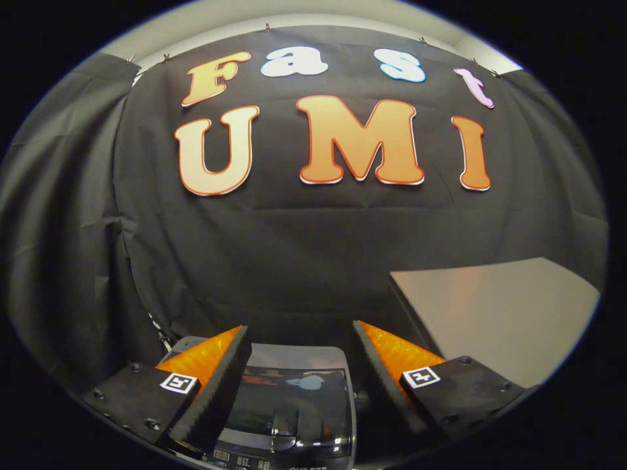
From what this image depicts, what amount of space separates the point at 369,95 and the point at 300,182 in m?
0.438

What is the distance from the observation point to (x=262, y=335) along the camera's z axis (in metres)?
0.703

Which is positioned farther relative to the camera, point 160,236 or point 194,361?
point 160,236

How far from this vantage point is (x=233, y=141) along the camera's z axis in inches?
23.38

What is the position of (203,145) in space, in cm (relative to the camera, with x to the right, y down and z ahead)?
(-37.0, -36.0, 60.5)

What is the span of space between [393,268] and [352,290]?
15.1 cm

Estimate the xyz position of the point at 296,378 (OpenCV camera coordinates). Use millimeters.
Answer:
(-25, 305, 310)

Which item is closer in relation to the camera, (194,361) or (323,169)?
(194,361)

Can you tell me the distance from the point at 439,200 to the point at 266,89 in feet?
2.360

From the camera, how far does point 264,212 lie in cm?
62.6

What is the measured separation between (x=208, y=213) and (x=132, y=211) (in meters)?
0.341

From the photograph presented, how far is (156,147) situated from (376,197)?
0.850 meters

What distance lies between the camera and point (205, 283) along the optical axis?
0.703 meters

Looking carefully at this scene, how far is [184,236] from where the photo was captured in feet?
2.231

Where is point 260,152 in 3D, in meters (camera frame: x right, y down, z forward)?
(-0.158, -0.291, 0.596)

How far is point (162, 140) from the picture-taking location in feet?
2.008

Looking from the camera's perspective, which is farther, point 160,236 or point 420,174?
point 160,236

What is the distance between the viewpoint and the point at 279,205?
0.618 m

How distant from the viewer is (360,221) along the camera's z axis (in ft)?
1.997

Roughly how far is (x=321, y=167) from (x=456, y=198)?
45.9cm

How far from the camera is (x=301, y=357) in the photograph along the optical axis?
383mm
